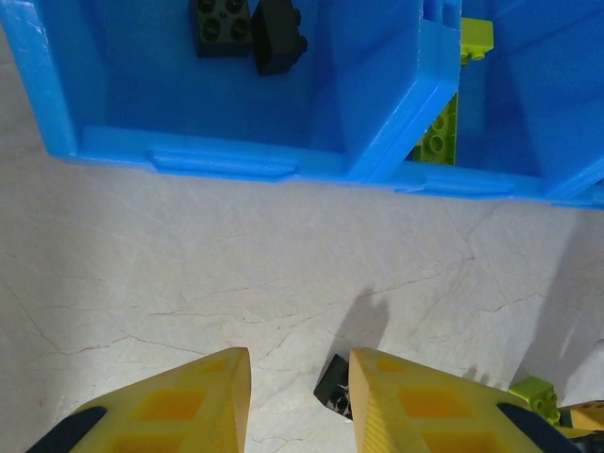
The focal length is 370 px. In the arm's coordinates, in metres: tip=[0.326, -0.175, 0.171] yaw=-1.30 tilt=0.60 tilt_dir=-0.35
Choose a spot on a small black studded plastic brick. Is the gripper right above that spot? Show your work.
Small black studded plastic brick: at (221, 21)
Going straight down, the gripper lands at: (208, 290)
Error right in the image ~ 0.003 m
Error up in the image ~ 0.157 m
Image right, in the arm's axes = (cos(yaw), sin(yaw)) = (cos(-1.30), sin(-1.30)) = (0.267, -0.964)
Image up, in the arm's axes = (-sin(yaw), cos(yaw)) = (0.964, 0.267)
Move = error right * image right + error up * image up = 0.003 * (0.267, -0.964) + 0.157 * (0.964, 0.267) = (0.152, 0.039) m
New position = tip + move = (0.326, -0.175) + (0.152, 0.039) = (0.478, -0.136) m
Length of the move = sqrt(0.152**2 + 0.039**2) = 0.157 m
Lined up (within 0.02 m)? 0.157 >= 0.02, so no
